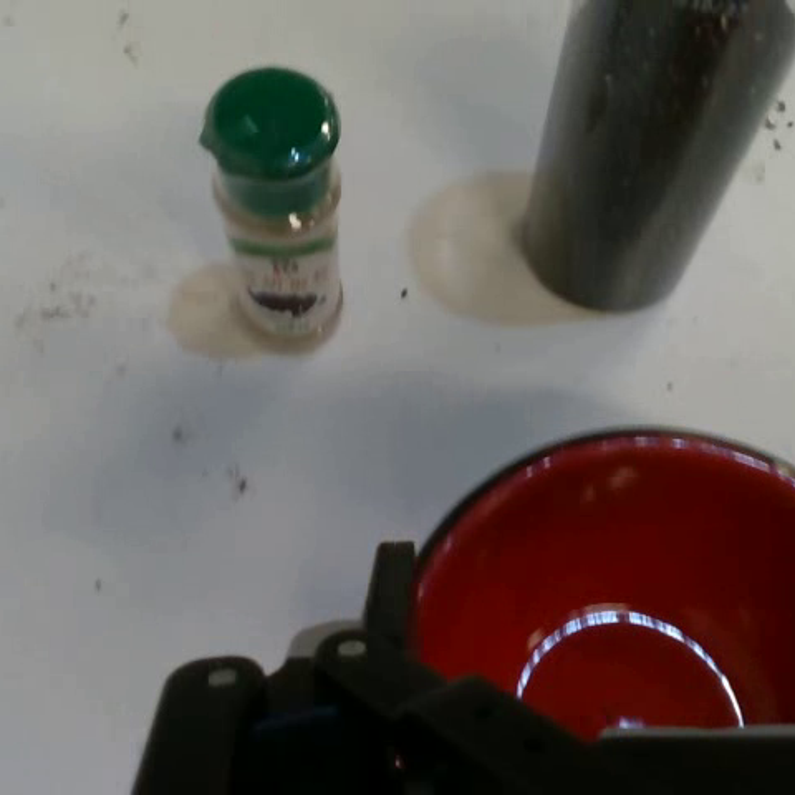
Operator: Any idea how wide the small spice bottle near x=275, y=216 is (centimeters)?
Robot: Roughly 3.6 cm.
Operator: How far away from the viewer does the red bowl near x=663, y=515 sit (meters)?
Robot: The depth is 0.306 m.
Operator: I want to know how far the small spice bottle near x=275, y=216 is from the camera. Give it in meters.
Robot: Its depth is about 0.292 m.
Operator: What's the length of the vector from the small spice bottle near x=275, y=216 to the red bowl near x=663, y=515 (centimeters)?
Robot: I get 14.7 cm.
